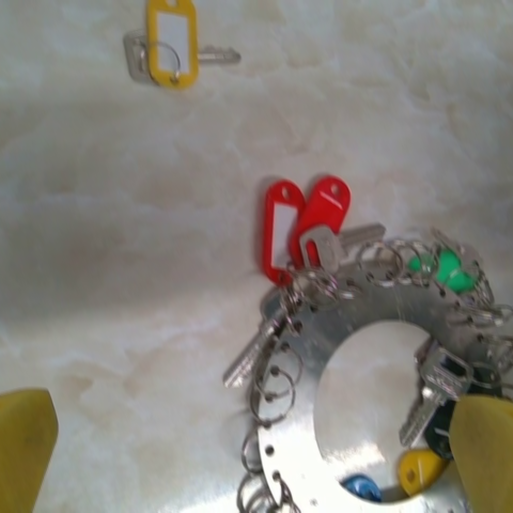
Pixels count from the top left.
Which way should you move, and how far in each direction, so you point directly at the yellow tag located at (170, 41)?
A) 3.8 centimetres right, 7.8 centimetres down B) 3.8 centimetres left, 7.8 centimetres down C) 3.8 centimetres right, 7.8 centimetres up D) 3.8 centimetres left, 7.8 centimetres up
D
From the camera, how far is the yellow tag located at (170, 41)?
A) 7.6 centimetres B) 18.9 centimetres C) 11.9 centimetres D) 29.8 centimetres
B
